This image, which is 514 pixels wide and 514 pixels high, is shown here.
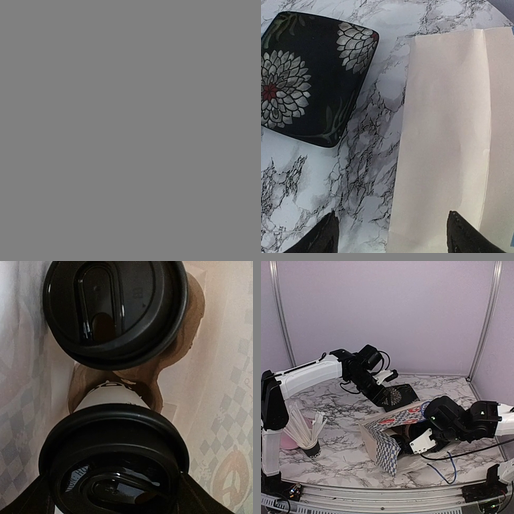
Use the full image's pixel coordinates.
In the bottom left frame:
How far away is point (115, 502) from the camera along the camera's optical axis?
0.274 feet

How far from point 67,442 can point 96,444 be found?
0.02m

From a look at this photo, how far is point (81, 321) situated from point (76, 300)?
0.052ft

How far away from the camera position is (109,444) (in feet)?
0.24

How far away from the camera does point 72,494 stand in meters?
0.08

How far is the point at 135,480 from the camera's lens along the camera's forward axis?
77mm

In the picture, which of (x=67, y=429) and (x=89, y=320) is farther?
(x=89, y=320)

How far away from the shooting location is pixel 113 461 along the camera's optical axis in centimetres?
7.7

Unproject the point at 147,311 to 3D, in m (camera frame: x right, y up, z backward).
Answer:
(0.013, 0.044, -0.100)

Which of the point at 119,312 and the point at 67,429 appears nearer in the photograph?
the point at 67,429

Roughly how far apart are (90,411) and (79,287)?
86 mm

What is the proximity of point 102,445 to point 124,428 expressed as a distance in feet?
0.04

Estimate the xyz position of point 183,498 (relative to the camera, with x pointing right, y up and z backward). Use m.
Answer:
(0.025, -0.047, -0.066)

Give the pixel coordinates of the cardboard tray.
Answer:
(180, 340)

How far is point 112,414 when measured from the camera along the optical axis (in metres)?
0.08

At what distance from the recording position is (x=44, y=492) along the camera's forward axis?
0.07m

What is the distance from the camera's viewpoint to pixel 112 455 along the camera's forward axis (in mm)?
76
